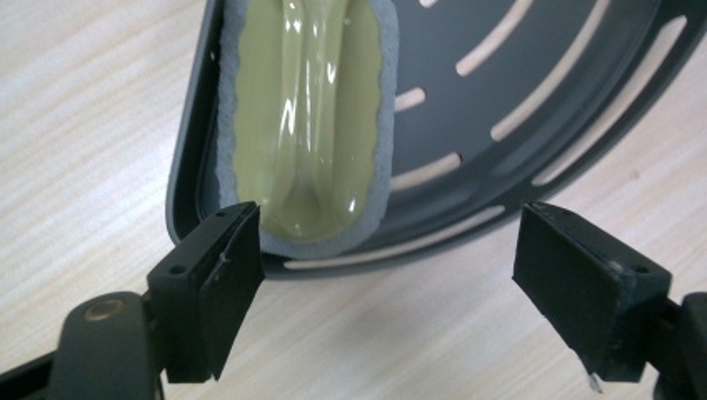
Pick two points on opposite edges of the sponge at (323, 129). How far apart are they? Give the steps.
True size ~ 7.9 cm
Edges: (219, 126), (391, 131)
Size in the image = sqrt((391 - 219)**2 + (131 - 126)**2) = 172 px
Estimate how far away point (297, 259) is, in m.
0.172
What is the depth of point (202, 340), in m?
0.067
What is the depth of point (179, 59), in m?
0.177
